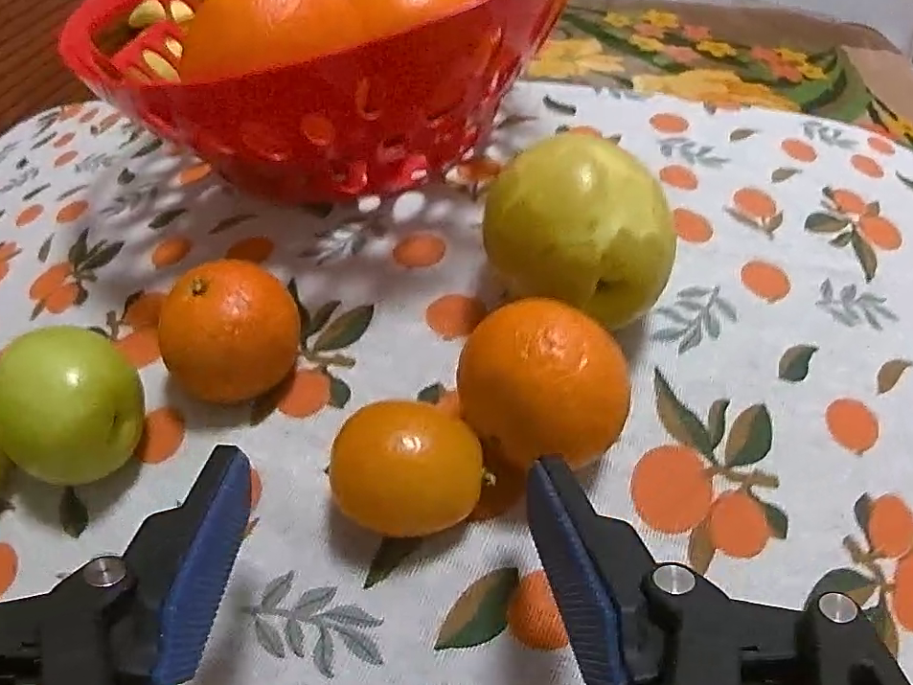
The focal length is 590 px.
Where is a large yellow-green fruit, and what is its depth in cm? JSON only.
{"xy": [576, 218], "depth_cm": 15.0}
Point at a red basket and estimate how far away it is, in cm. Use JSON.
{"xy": [368, 119], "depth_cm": 19.1}
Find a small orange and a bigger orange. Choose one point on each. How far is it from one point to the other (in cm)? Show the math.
Small orange: pixel (230, 326), depth ≈ 16.8 cm
Bigger orange: pixel (544, 382), depth ≈ 13.1 cm
Difference in the image plane ≈ 8.3 cm
Depth difference = 16.8 − 13.1 = 3.7 cm
Total distance = √(difference in the image plane² + depth difference²) = √(8.3² + 3.7²) = 9.1 cm
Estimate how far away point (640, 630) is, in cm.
6.7
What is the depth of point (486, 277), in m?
0.214
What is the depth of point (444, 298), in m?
0.210
